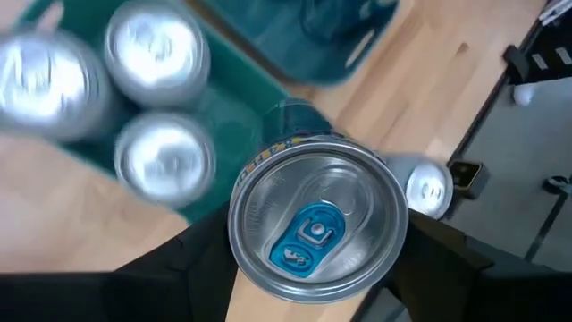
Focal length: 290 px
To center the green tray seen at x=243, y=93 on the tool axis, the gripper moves 0.057 meters left and 0.021 meters up.
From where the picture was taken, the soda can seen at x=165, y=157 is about 0.186 meters away.
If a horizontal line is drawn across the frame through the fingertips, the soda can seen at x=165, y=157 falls above it.
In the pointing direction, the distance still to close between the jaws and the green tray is 0.206 meters.
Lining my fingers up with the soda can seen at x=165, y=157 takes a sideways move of 0.089 meters left.
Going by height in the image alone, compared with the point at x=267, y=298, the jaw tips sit higher.
